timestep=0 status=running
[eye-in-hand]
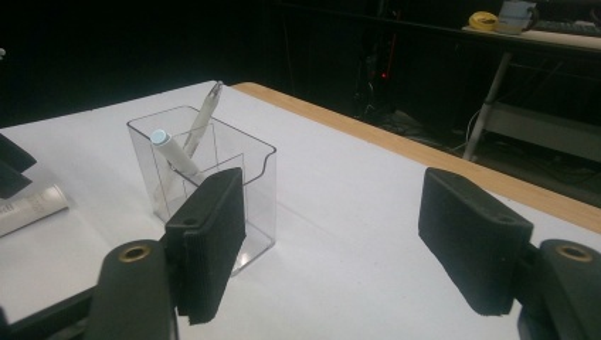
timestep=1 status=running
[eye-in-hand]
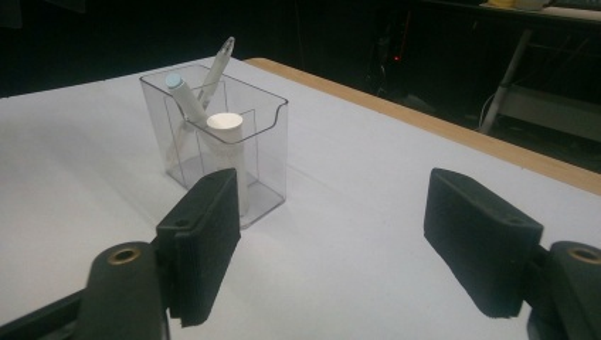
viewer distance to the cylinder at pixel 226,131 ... 8.9 in
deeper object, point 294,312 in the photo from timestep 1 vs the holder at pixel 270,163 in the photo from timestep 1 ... The holder at pixel 270,163 in the photo from timestep 1
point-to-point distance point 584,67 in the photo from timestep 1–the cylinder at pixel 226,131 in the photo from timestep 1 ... 77.7 in
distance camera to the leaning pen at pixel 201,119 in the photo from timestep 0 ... 10.9 in
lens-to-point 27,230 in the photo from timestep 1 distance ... 9.9 in
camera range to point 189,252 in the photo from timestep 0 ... 2.7 in
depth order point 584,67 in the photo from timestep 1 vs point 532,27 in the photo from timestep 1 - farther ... Point 584,67 in the photo from timestep 1
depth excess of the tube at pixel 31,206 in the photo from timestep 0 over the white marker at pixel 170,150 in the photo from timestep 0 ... 3.5 in
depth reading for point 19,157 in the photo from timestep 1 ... 13.1 in
